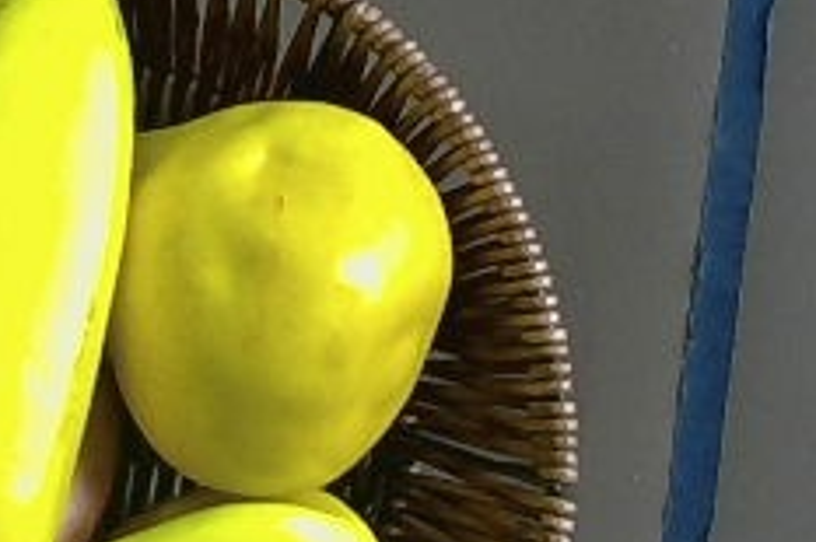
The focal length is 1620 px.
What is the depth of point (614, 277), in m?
0.361
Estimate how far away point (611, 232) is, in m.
0.361
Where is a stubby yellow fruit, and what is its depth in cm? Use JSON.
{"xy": [285, 277], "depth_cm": 28.9}
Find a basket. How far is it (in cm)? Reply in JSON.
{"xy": [236, 15], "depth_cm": 34.9}
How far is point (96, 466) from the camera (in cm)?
32.2
